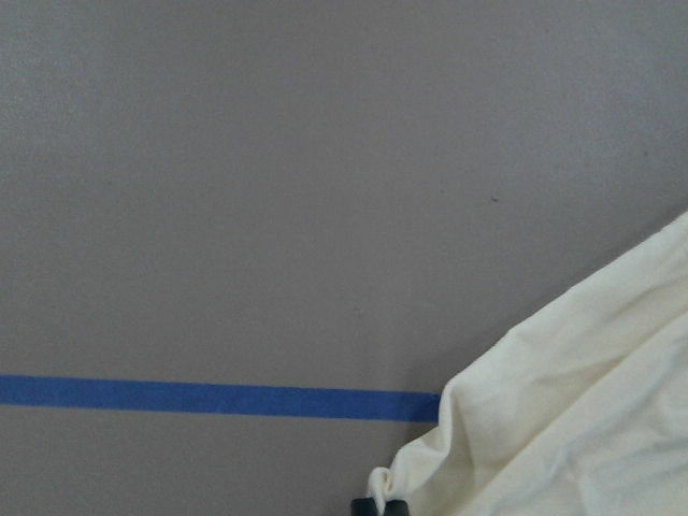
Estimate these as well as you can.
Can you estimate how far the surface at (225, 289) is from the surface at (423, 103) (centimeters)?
11 cm
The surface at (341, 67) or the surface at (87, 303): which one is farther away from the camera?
The surface at (341, 67)
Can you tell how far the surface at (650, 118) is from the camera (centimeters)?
21 cm
